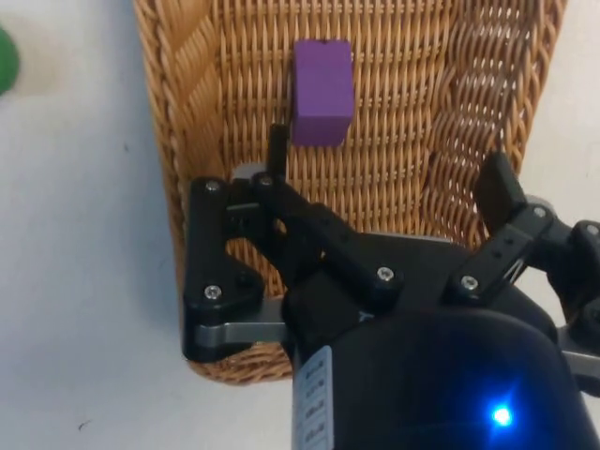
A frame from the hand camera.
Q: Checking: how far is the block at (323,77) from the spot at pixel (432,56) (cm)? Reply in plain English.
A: Around 7.1 cm, point to point.
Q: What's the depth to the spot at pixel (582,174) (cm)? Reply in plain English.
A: 39.0 cm or so.
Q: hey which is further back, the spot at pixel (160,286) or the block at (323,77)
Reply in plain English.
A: The spot at pixel (160,286) is further away.
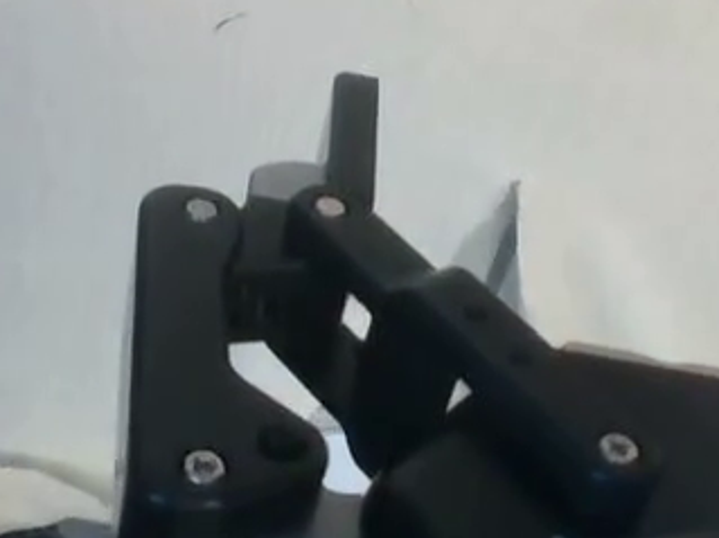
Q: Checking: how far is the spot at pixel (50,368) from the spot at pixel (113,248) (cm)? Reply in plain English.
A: Around 9.5 cm, point to point.
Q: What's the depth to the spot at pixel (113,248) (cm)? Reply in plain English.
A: 67.5 cm or so.
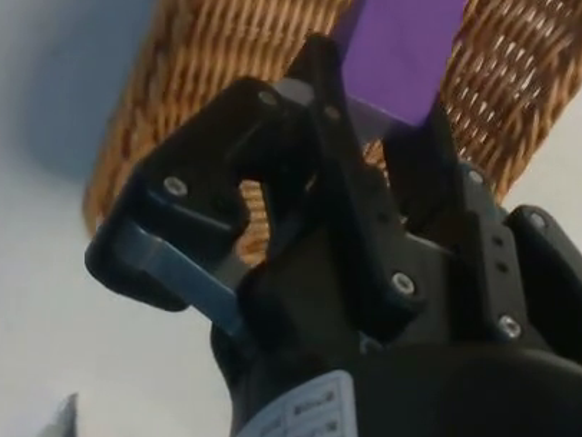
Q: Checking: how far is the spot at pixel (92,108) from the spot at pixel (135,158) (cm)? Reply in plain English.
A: Around 6.8 cm, point to point.
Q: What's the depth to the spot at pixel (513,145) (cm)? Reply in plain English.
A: 39.2 cm or so.
